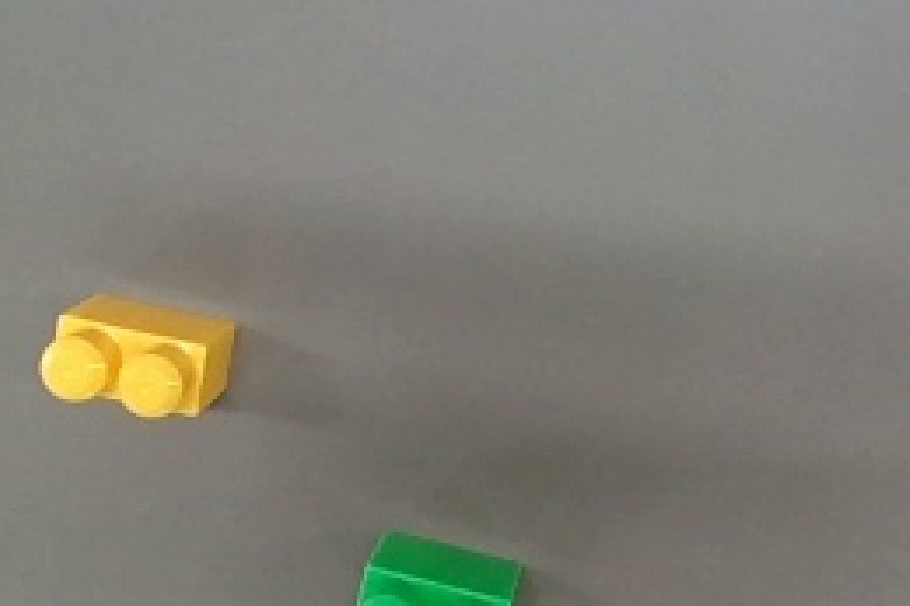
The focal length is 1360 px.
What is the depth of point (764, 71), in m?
0.563
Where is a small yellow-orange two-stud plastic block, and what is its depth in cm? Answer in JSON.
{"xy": [155, 359], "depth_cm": 53.8}
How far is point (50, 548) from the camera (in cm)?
60.5
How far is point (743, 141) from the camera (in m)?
0.569
